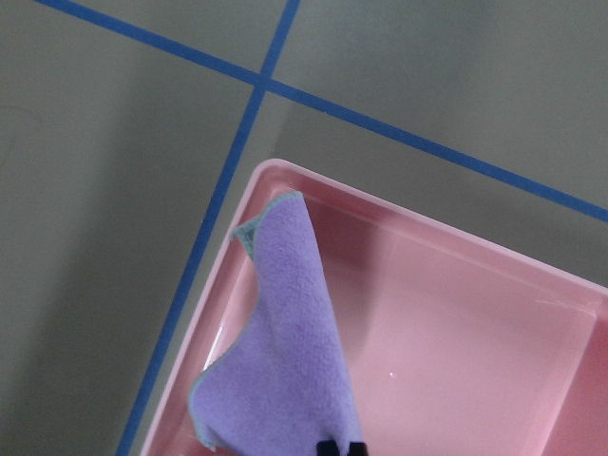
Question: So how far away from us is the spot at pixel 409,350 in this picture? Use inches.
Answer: 14.7

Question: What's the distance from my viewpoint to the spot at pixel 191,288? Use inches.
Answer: 14.4

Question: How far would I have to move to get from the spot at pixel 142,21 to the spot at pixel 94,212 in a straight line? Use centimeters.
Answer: 16.0

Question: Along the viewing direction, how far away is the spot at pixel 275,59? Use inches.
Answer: 14.3

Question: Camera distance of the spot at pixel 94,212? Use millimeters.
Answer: 361

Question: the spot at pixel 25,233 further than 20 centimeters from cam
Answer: yes

